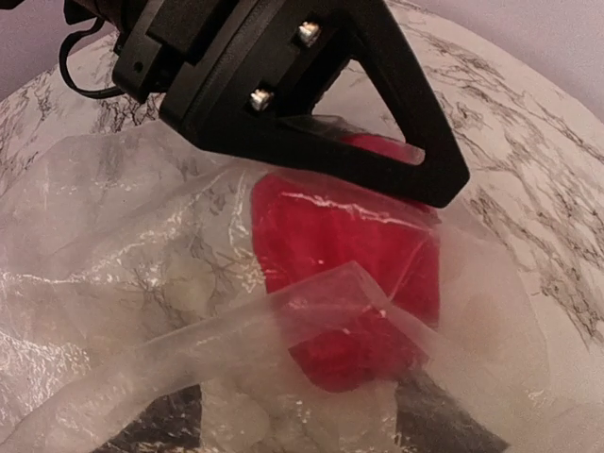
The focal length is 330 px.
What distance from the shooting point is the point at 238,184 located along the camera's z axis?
0.623ft

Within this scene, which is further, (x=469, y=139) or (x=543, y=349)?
(x=469, y=139)

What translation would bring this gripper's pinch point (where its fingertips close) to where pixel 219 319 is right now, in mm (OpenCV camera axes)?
(-36, -7, 52)

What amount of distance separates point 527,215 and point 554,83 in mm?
220

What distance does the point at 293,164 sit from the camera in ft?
0.295

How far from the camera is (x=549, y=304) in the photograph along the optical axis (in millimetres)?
134

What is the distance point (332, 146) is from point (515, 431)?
0.150 metres

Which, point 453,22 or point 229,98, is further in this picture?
point 453,22

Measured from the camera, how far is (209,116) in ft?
0.261

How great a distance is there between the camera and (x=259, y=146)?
0.283 feet

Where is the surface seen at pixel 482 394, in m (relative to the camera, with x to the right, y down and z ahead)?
(0.086, 0.078, 0.117)

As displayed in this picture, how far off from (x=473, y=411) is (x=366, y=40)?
15.0cm

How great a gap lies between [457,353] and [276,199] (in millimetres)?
108

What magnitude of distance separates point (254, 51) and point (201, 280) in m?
0.119

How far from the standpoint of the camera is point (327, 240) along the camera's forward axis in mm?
98

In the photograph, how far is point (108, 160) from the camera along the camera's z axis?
0.219 m

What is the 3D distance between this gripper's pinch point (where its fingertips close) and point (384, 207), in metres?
0.063

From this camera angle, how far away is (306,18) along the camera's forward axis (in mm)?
70

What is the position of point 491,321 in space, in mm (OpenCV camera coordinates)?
(97, 48, 135)

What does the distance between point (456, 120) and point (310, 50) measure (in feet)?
0.585

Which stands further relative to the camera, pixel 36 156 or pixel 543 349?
pixel 36 156

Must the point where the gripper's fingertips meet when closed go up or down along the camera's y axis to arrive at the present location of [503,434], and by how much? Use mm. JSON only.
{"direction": "down", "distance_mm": 44}

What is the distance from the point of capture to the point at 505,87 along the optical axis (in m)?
0.235

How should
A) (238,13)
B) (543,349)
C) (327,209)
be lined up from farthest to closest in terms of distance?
1. (543,349)
2. (327,209)
3. (238,13)

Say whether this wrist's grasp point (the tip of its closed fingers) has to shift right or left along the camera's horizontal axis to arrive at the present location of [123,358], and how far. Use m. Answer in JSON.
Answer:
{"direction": "left", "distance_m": 0.086}

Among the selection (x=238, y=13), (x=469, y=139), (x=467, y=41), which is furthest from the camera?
(x=467, y=41)

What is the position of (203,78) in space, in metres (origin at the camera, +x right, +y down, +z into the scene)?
(-0.023, -0.037, 0.076)
